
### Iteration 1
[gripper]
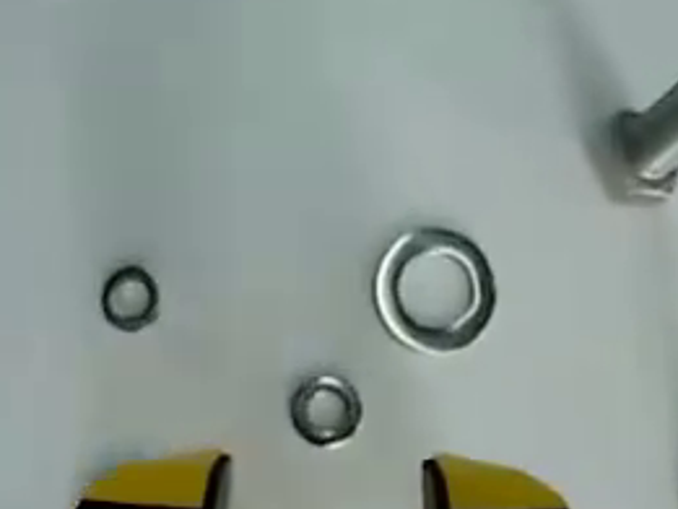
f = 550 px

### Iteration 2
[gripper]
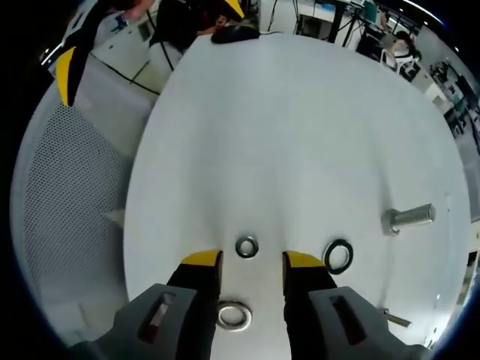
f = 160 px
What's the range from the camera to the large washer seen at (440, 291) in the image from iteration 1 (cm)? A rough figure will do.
15
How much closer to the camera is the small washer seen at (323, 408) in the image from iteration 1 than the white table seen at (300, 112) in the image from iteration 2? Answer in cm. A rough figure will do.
3
